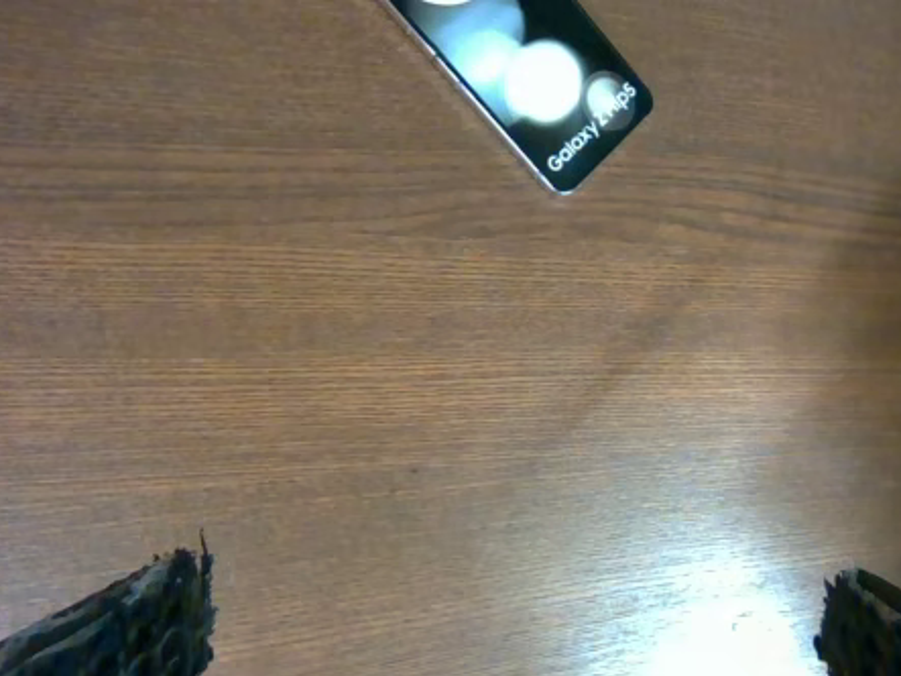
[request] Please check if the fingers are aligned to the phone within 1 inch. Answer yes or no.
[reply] No
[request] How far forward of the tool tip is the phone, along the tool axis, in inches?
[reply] ~10.1 inches
